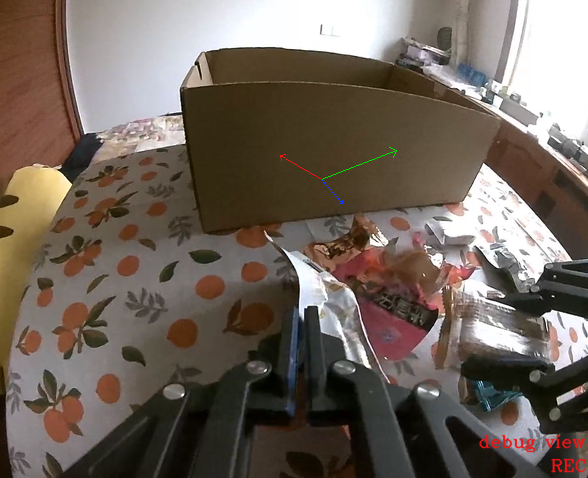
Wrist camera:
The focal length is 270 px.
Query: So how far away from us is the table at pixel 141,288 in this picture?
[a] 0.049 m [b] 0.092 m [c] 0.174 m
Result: c
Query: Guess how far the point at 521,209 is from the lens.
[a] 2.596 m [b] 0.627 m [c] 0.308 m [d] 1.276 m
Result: c
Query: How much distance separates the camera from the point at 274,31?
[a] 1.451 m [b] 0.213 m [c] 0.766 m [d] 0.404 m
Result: a
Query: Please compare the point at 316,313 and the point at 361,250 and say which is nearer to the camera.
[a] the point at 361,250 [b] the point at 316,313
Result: b
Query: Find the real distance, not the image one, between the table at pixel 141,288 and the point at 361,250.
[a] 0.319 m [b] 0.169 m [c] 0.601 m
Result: b
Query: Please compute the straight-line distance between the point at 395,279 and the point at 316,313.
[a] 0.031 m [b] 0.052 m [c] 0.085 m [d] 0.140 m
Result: c
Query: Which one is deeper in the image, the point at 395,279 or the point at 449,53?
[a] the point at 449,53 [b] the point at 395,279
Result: a
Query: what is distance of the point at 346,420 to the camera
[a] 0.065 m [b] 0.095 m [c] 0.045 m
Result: a
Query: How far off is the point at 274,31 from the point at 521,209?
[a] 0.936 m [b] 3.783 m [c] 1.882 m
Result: c
